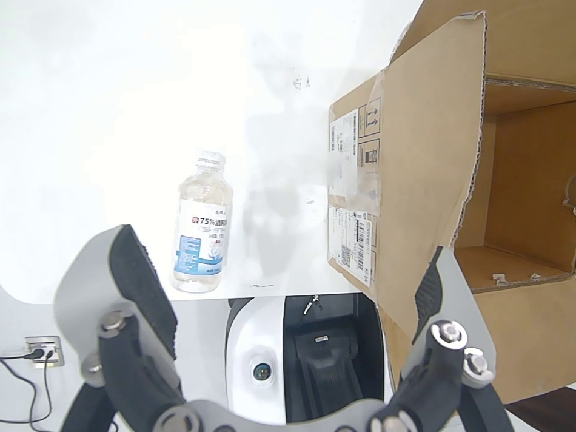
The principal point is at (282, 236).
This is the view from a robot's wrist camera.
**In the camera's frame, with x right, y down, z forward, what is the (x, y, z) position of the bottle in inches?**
(-4.0, -0.7, 13.9)

